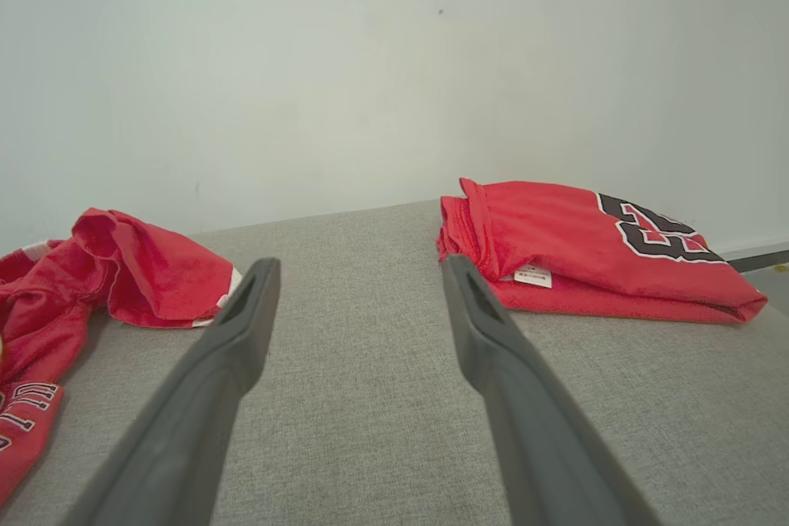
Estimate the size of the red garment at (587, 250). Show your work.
Real size: about 20.4 cm
Edges: (439, 239), (724, 261)
Size in the image = sqrt((724 - 439)^2 + (261 - 239)^2) = 286 px
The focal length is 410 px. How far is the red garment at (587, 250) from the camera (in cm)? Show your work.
Depth = focal length * real size / size in the image = 410 * 20.4 / 286 = 29.2 cm
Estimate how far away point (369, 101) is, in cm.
57.1
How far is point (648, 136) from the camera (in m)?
0.637
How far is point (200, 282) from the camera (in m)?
0.296
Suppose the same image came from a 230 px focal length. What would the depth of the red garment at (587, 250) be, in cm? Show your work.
Depth = focal length * real size / size in the image = 230 * 20.4 / 286 = 16.4 cm
